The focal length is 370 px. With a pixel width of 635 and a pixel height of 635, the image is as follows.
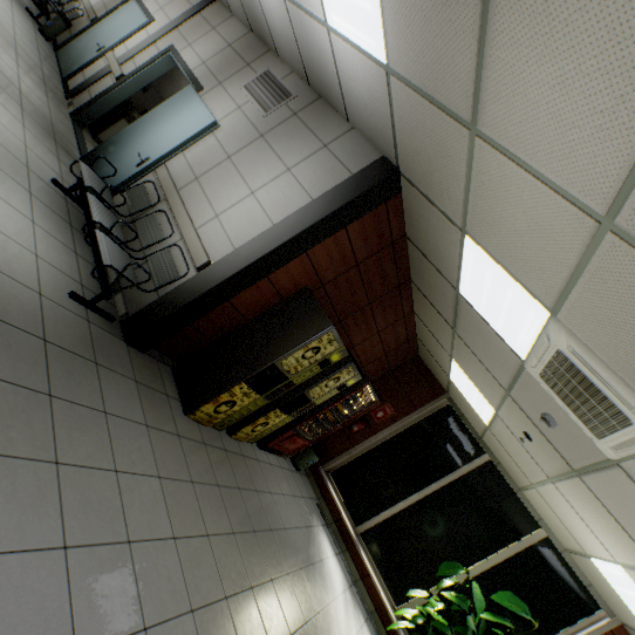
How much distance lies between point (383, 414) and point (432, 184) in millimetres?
5393

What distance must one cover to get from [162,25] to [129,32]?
0.84 m

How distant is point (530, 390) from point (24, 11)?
1154 cm

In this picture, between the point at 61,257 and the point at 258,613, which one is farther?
the point at 61,257

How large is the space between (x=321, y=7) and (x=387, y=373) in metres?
6.28

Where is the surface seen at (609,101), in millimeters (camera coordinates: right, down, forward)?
(1177, -870, 1625)

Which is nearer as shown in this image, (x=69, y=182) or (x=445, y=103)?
(x=445, y=103)

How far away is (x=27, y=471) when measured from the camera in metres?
1.98

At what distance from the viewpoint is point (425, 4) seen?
2.26 m

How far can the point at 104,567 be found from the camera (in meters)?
2.08

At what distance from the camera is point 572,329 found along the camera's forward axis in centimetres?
269

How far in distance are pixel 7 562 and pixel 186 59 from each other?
7.15 meters

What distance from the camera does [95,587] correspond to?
195 centimetres

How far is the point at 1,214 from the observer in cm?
310

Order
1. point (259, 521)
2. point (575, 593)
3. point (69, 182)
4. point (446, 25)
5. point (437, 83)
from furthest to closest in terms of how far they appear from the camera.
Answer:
1. point (575, 593)
2. point (69, 182)
3. point (259, 521)
4. point (437, 83)
5. point (446, 25)

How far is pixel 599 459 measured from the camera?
11.0ft

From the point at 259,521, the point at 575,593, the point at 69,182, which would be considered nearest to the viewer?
the point at 259,521

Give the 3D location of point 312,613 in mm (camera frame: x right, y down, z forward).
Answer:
(-71, 3449, 4211)

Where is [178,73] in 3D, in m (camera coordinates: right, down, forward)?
(-2.76, -4.79, 7.48)

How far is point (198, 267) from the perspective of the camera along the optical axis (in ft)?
13.0

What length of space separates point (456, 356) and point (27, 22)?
33.9 feet

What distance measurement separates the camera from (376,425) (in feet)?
25.1

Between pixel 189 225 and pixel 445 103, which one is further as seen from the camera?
pixel 189 225
